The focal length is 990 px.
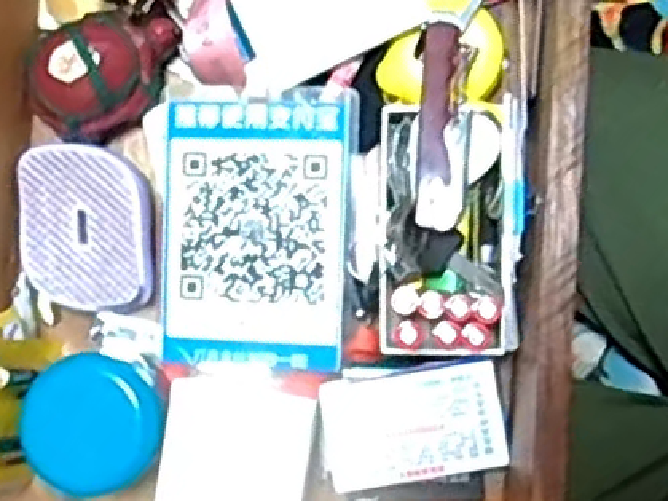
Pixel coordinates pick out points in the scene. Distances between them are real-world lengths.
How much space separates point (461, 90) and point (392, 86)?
38 millimetres

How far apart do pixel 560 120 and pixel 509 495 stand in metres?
0.20

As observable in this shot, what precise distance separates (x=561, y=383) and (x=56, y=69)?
294 mm

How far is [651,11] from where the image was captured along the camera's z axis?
0.66m

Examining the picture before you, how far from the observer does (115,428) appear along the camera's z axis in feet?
1.61

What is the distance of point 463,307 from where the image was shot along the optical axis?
1.578 feet

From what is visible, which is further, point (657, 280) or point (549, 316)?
point (657, 280)

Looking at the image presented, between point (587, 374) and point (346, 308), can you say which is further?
point (587, 374)

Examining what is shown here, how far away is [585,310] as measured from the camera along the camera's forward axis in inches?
25.21

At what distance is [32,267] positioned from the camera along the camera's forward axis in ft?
1.70

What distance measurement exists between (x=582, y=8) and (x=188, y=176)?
0.21m

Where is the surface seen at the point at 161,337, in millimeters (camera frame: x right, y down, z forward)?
(-91, 46, 525)

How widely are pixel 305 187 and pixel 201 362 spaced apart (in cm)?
10.7

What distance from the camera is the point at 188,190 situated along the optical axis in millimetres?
520

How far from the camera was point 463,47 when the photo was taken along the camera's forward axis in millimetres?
502

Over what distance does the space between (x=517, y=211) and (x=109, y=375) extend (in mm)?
216

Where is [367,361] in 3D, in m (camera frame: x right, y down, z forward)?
(0.017, 0.057, 0.508)

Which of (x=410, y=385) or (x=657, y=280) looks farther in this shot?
(x=657, y=280)

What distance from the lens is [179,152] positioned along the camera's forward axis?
1.709 ft

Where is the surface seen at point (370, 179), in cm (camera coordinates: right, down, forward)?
(1.9, -3.7, 52.1)

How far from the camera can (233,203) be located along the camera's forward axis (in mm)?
516

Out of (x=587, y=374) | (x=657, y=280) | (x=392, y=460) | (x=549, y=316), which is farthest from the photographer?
(x=587, y=374)

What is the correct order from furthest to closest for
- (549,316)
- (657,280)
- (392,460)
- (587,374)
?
(587,374)
(657,280)
(392,460)
(549,316)
